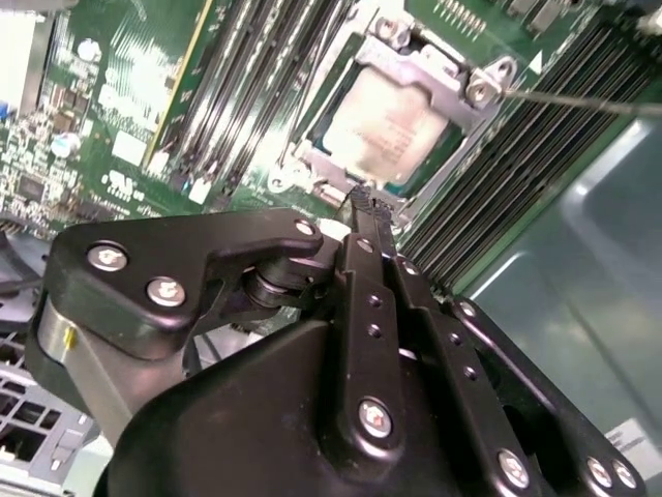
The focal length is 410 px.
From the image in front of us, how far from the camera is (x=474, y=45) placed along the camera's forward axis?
6.39 inches

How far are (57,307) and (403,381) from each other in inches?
2.57

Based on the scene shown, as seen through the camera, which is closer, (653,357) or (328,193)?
(653,357)

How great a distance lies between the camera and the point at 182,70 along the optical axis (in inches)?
5.47

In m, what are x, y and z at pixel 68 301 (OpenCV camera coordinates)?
(-0.043, 0.009, 0.067)

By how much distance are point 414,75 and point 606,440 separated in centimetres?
13.3

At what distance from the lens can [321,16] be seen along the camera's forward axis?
0.514ft

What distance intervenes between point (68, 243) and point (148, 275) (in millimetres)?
14

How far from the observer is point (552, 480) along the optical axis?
80 millimetres

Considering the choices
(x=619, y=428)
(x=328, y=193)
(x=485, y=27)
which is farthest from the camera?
(x=328, y=193)

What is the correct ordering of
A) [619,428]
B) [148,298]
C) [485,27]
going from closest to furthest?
[148,298]
[619,428]
[485,27]

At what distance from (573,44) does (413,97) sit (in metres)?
0.066

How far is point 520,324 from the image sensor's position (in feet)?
0.607

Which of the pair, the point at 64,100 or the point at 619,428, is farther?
the point at 64,100

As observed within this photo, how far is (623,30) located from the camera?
0.154m

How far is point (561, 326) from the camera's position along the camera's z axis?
0.544 feet

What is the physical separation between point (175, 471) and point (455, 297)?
0.094 m

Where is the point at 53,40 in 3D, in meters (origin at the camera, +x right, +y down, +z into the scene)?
(-0.112, -0.083, 0.164)

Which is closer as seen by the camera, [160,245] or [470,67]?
[160,245]

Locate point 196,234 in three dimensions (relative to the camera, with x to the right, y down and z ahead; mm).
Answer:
(-29, -3, 89)

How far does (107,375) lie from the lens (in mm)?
64

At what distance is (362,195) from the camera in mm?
163

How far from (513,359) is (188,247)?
8.3 centimetres
